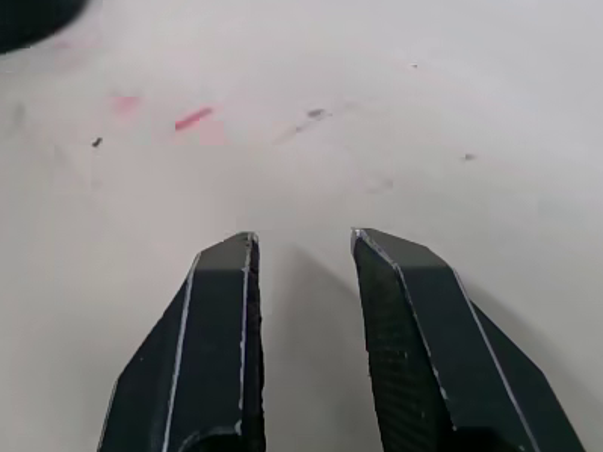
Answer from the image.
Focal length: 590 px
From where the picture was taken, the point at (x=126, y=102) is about 0.16 meters away.
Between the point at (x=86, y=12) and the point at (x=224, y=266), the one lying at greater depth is the point at (x=86, y=12).
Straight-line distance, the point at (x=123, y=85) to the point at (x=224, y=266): 0.10 meters.
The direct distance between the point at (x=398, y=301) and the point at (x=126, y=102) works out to 0.11 meters.
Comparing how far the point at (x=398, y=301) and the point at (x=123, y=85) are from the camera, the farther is the point at (x=123, y=85).
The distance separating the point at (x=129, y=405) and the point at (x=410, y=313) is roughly 0.03 meters.
